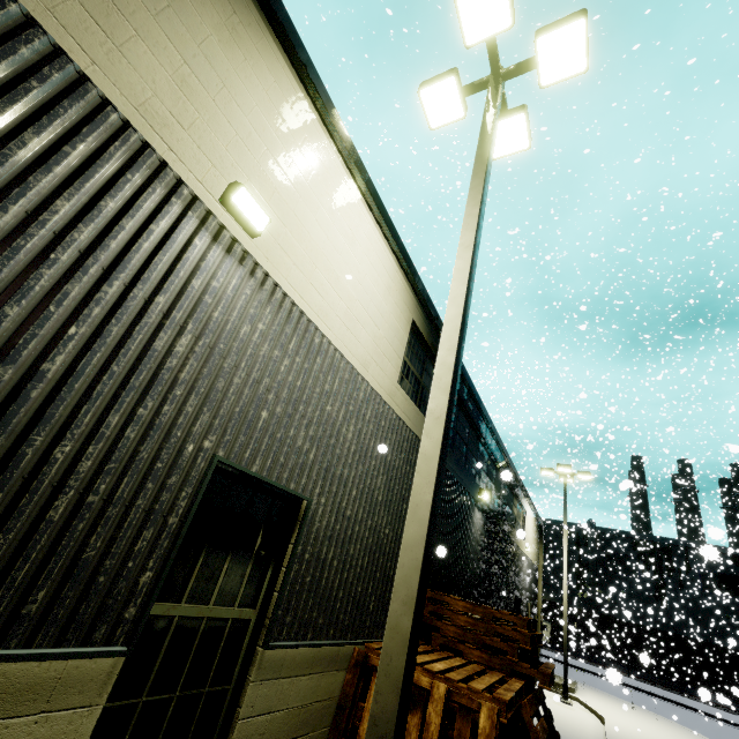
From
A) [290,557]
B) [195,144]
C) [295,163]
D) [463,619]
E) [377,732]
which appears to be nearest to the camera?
[377,732]

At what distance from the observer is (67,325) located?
2.50m

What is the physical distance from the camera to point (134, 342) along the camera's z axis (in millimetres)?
2859

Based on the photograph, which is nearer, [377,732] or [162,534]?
[377,732]

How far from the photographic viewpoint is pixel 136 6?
2.95 m

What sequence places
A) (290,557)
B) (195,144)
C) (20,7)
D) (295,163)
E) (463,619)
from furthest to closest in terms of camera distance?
(463,619) → (295,163) → (290,557) → (195,144) → (20,7)

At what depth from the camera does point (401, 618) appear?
2.39 metres

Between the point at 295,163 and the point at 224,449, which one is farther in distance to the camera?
the point at 295,163

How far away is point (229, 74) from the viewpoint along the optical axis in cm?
371

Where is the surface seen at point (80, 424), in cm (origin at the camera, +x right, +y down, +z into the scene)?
(-199, 38, 254)

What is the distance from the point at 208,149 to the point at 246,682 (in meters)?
5.24

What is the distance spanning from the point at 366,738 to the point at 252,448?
245 cm

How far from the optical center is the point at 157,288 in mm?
3027

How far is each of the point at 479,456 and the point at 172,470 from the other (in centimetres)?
1062

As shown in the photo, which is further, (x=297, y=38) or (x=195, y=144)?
(x=297, y=38)

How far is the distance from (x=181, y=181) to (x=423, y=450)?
122 inches

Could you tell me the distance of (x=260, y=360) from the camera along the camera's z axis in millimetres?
3951

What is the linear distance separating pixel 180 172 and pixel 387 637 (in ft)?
13.0

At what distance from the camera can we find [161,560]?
2.99 meters

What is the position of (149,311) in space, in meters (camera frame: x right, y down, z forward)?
(-1.77, -0.47, 2.96)

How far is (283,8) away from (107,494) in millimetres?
5309

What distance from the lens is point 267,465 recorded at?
3.99 meters

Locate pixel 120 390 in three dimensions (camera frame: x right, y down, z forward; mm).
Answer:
(-1862, 160, 2766)
